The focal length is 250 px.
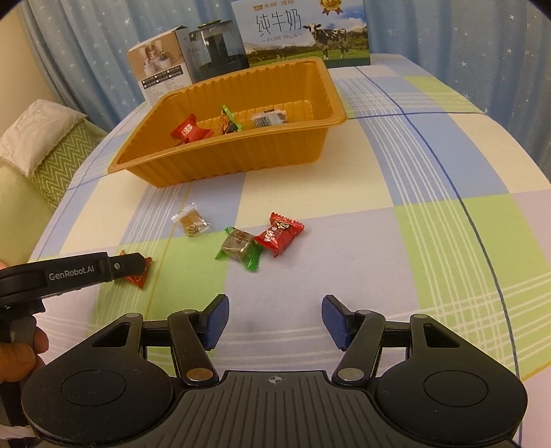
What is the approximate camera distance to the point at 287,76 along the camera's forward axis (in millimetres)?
341

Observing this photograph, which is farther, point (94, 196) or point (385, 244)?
point (94, 196)

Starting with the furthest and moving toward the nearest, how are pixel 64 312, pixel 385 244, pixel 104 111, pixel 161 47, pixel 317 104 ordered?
pixel 104 111, pixel 161 47, pixel 317 104, pixel 64 312, pixel 385 244

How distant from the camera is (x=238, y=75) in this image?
1.134 feet

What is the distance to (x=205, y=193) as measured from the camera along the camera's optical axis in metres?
0.28

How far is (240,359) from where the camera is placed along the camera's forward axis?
0.540 ft

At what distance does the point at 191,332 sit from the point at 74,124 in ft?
4.57

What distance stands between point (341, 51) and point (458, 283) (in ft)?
1.76

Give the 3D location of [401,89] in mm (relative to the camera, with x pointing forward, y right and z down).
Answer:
(360, 223, -262)

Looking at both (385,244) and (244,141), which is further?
(244,141)

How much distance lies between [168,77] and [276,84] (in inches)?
12.90

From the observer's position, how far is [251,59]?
47.4 cm

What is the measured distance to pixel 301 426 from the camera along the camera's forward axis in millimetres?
41

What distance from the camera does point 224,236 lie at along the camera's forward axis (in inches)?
9.35

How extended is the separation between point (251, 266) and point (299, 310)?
0.180 ft

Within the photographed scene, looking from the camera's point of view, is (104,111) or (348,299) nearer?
(348,299)

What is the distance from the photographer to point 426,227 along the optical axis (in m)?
0.19

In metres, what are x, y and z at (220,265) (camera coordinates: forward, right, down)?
(0.218, -0.047, 0.023)

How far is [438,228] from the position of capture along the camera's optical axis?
7.50 inches

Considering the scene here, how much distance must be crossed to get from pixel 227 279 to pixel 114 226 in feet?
0.65

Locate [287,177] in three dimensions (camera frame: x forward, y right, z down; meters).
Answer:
(0.269, 0.014, -0.065)

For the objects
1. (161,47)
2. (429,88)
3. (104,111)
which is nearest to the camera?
(429,88)

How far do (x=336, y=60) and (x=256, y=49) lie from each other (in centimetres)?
18.0
